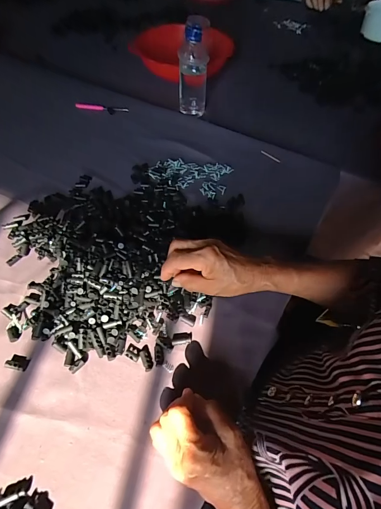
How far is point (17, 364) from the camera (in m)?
0.370
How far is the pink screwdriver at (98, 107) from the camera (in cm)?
69.3
